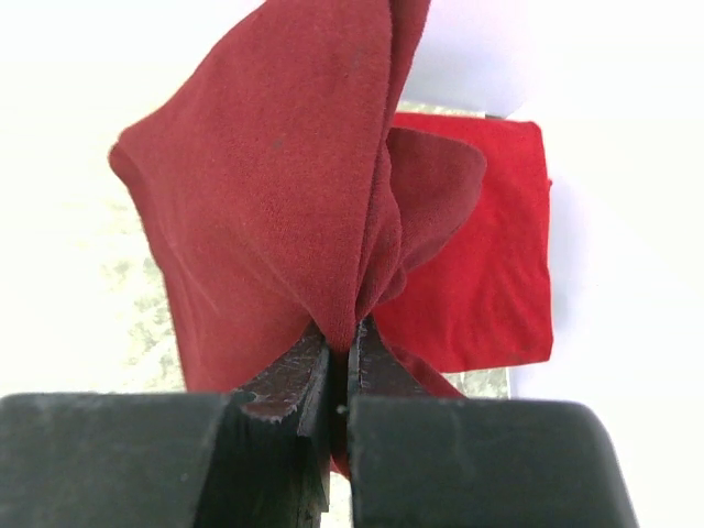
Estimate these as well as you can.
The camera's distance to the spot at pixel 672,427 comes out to 0.340 m.
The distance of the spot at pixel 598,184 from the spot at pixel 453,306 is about 0.194 m.
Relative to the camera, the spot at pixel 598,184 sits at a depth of 0.407 m.
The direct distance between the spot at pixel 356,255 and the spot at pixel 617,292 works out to 0.361 m.
